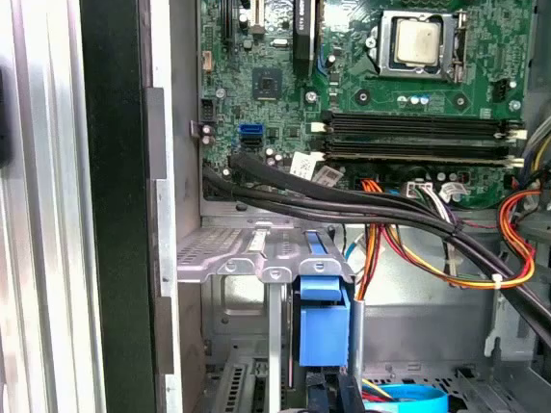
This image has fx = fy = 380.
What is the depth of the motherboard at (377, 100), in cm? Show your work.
Real size ≈ 24.1 cm
Opposite edges: (202, 99), (522, 102)
Size in the image = sqrt((522 - 202)^2 + (102 - 99)^2) = 320 px
Distance = focal length * real size / size in the image = 380 * 24.1 / 320 = 28.6 cm
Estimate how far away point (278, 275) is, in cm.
15.6
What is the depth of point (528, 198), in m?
0.290
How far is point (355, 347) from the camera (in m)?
0.174
